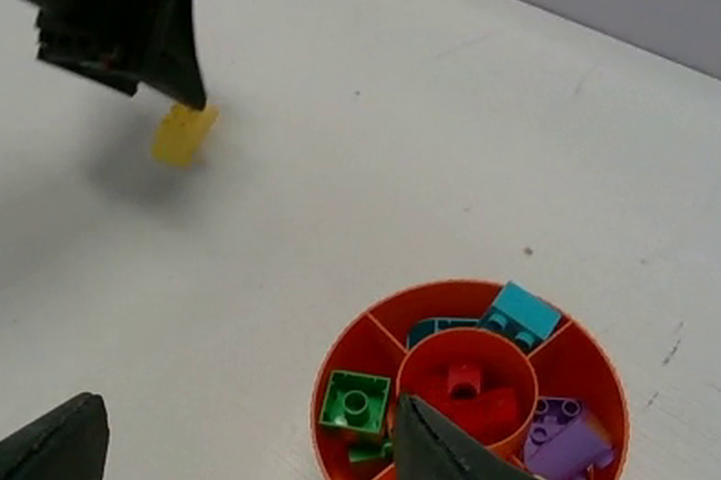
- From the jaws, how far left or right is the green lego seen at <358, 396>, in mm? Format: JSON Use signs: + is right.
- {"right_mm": 46}
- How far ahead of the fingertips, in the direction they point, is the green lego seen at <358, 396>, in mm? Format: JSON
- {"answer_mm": 127}
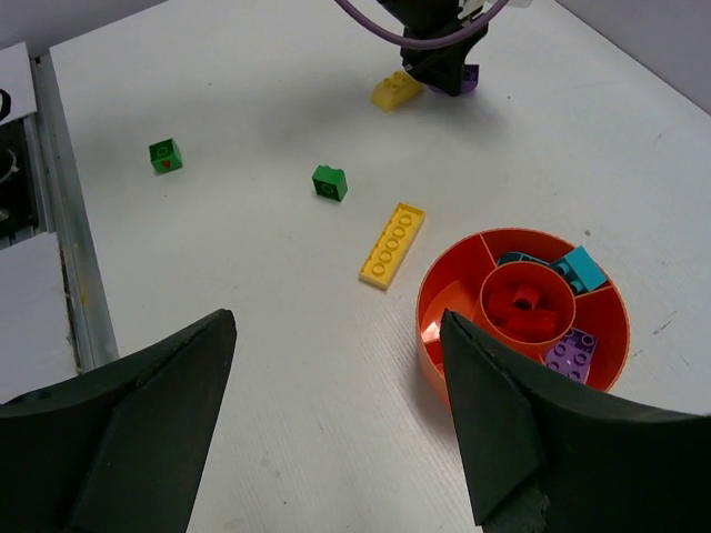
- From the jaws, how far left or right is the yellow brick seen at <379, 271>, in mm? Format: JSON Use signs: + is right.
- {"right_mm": 29}
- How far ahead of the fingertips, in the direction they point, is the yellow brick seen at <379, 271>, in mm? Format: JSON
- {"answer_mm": 198}
